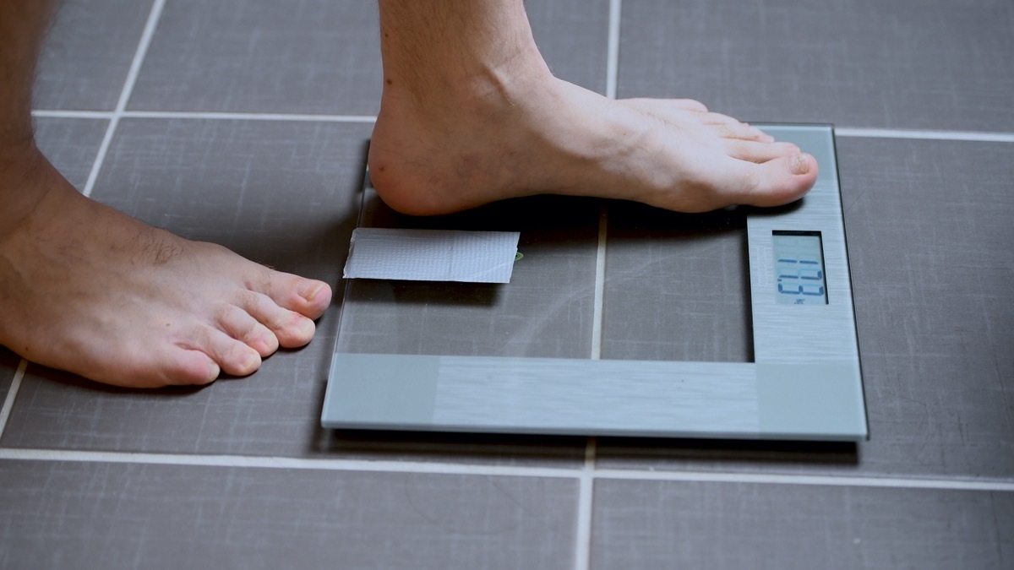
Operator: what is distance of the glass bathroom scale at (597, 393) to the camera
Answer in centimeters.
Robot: Looks like 84.3 centimeters.
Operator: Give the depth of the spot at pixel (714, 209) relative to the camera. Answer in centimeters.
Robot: Roughly 93.0 centimeters from the viewpoint.
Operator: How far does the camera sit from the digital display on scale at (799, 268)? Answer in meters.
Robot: Its depth is about 0.897 meters.
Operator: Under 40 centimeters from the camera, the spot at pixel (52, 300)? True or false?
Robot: false
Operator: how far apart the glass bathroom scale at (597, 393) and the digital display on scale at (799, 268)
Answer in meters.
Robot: Roughly 0.151 meters in a straight line.
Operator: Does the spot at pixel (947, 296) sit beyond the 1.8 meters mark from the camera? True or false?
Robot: false
